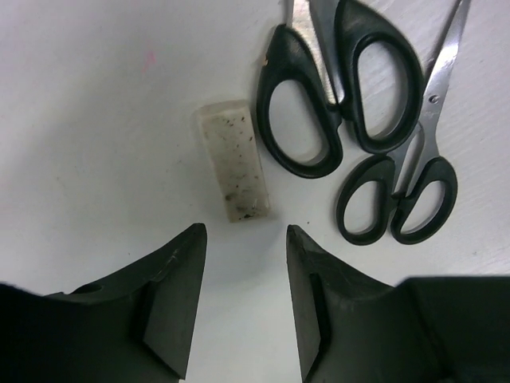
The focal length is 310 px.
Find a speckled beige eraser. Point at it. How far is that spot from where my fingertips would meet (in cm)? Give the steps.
Where the fingertips would meet: pixel (244, 230), depth ≈ 14.9 cm
Speckled beige eraser: pixel (233, 171), depth ≈ 13.3 cm
Forward = object depth − fingertip depth = 13.3 − 14.9 = -1.6 cm
Right of the fingertips ≈ -0.4 cm
Down from the fingertips ≈ -2.7 cm
Straight-line distance = √(forward² + right² + down²) = √((-1.6)² + (-0.4)² + (-2.7)²) = 3.2 cm
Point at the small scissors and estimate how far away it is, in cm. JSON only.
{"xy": [397, 201], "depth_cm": 15.4}
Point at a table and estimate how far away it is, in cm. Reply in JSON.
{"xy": [95, 120], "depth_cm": 12.5}
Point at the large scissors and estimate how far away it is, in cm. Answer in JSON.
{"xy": [335, 88], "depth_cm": 11.9}
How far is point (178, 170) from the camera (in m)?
0.14
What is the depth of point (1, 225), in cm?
15.4
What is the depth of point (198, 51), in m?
0.11
